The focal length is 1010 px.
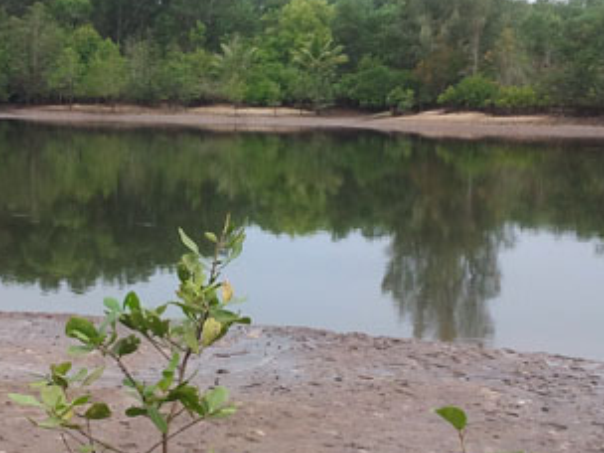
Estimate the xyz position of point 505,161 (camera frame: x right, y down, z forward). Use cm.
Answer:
(683, -219, 3485)

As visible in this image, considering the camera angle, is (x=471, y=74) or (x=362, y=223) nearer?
(x=362, y=223)

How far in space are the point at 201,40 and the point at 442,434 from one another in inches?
2858

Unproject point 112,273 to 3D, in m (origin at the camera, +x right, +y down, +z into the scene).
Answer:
(-2.46, 0.61, 12.92)

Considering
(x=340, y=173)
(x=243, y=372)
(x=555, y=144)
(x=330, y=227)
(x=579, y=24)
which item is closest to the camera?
(x=243, y=372)

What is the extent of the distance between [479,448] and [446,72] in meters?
60.0

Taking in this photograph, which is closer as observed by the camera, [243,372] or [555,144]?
[243,372]

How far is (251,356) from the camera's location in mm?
8492

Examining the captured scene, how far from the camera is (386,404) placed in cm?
692

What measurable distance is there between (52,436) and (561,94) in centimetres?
5431

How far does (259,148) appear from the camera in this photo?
1548 inches

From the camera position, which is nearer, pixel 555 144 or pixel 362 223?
pixel 362 223

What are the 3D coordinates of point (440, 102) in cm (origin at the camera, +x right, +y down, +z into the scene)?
(856, -778, 6408)

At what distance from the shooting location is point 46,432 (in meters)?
5.71

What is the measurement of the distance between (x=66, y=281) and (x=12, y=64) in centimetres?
5634

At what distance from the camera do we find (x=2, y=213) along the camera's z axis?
1832 centimetres

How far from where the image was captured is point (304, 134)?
5111 centimetres

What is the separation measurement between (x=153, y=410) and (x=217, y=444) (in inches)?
150

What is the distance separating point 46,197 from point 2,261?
7.44m

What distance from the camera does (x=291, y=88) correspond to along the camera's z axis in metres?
69.8

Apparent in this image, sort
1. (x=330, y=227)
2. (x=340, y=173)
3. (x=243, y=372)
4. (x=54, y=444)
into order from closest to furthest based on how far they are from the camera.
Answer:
(x=54, y=444), (x=243, y=372), (x=330, y=227), (x=340, y=173)

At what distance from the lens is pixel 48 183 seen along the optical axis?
23.5 meters

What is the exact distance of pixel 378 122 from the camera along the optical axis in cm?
6412
